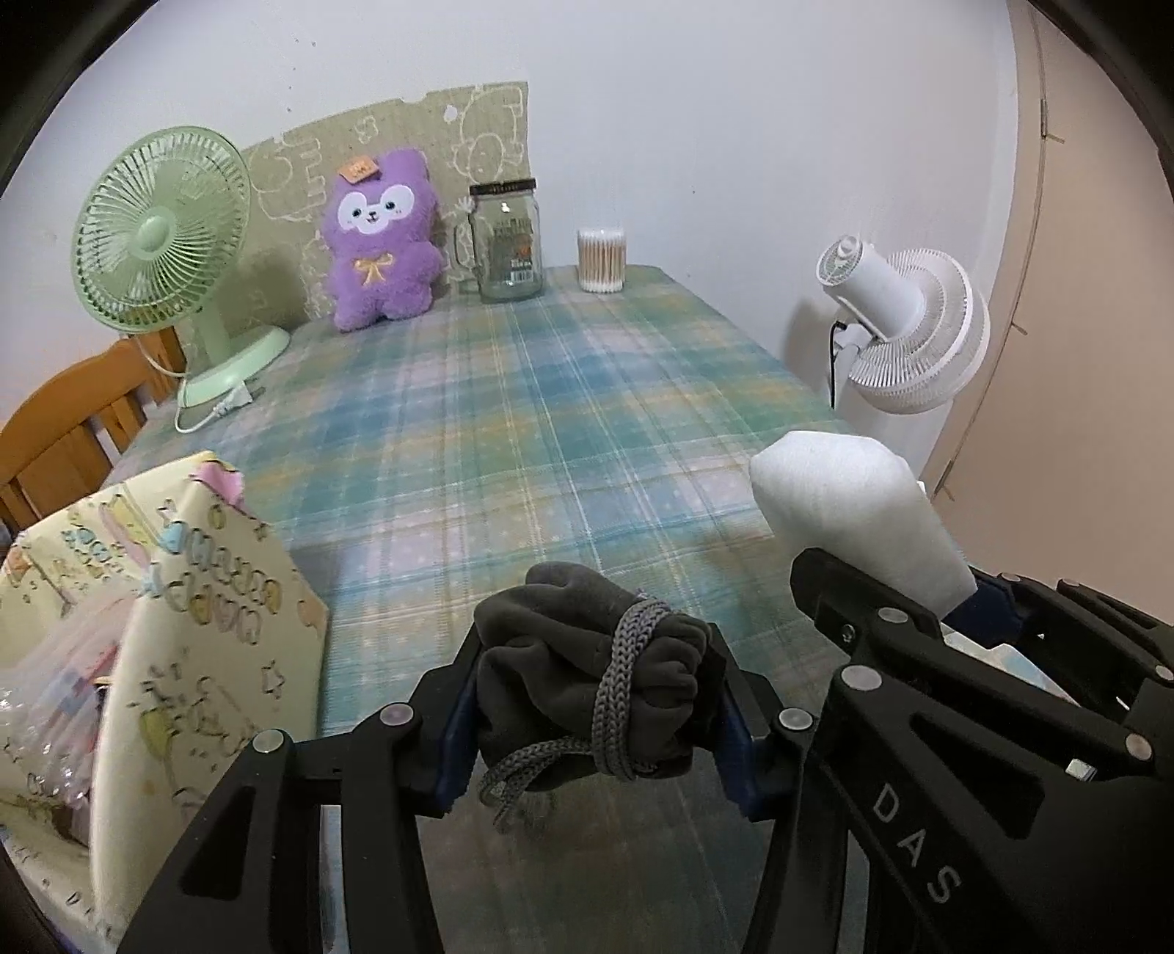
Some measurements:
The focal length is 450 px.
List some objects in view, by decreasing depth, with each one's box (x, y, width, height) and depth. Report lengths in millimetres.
1. white fan: [817, 235, 173, 180], 480 mm
2. cotton swab container: [577, 228, 49, 65], 446 mm
3. glass mason jar: [468, 178, 75, 124], 396 mm
4. purple plush toy: [321, 148, 123, 184], 383 mm

